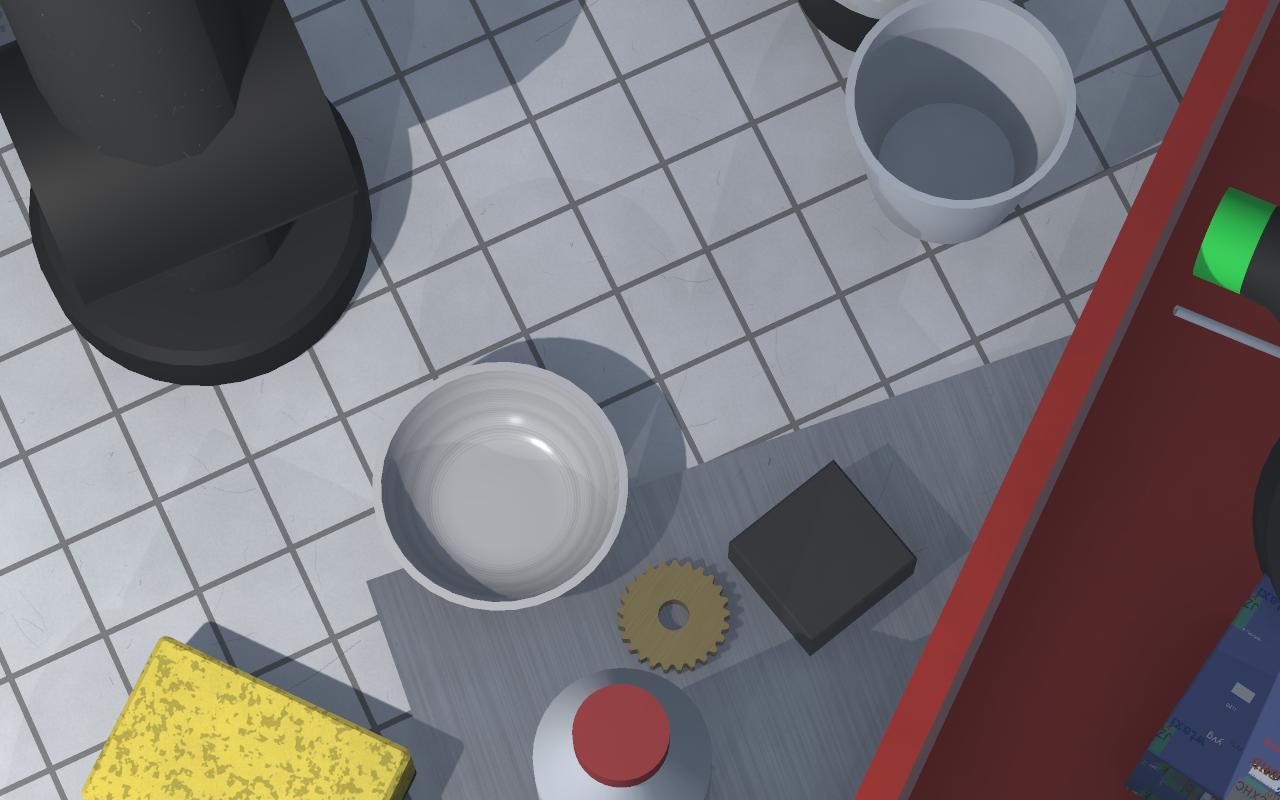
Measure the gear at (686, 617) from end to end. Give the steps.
True span ≈ 3.8 cm
Edges: (618, 617), (729, 617)
Span in the image = 729 − 618 = 111 px
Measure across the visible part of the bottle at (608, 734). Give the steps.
True span ≈ 5.4 cm
Edges: (536, 734), (708, 734)
Span in the image = 708 − 536 = 172 px
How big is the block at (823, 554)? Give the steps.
True span ≈ 4.9 cm
Edges: (765, 602), (877, 512)
Span in the image = √((877 − 765)² + (602 − 512)²) = 144 px
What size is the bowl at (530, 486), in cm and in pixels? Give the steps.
True span ≈ 8.6 cm
Edges: (373, 486), (627, 486)
Span in the image = 627 − 373 = 254 px
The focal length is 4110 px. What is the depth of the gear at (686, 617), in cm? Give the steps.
Depth = focal length × true span ÷ span in the image = 4110 × 3.8 ÷ 111 = 140.7 cm
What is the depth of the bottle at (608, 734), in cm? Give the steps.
Depth = focal length × true span ÷ span in the image = 4110 × 5.4 ÷ 172 = 129.0 cm
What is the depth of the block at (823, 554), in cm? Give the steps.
Depth = focal length × true span ÷ span in the image = 4110 × 4.9 ÷ 144 = 139.9 cm
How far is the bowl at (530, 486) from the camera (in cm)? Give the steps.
Depth = focal length × true span ÷ span in the image = 4110 × 8.6 ÷ 254 = 139.2 cm
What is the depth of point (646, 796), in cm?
127.6
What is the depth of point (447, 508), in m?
1.42
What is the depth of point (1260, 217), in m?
1.28
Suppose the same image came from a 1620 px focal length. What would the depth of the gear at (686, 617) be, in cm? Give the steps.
Depth = focal length × true span ÷ span in the image = 1620 × 3.8 ÷ 111 = 55.5 cm
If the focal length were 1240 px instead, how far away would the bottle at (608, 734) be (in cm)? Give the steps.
Depth = focal length × true span ÷ span in the image = 1240 × 5.4 ÷ 172 = 38.9 cm
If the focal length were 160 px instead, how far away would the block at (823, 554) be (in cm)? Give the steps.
Depth = focal length × true span ÷ span in the image = 160 × 4.9 ÷ 144 = 5.4 cm
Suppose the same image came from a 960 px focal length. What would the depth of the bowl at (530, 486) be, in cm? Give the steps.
Depth = focal length × true span ÷ span in the image = 960 × 8.6 ÷ 254 = 32.5 cm
